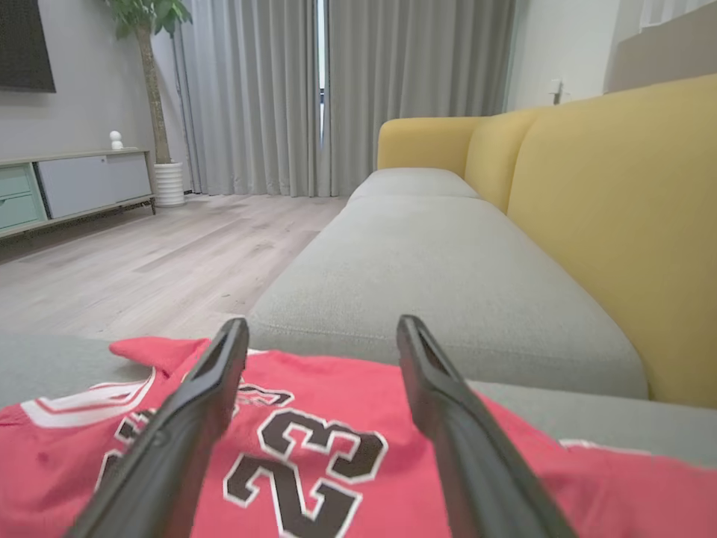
I wonder if the spot at [332, 104] is further away from the camera than the wood floor at [137, 261].
Answer:
Yes
What's the difference between how far the spot at [169, 27] is and how far the spot at [528, 254] is from the camera? (in m)
Answer:
About 2.0 metres
What's the depth to the spot at [132, 42]? (in m)
Answer:
About 2.9 metres
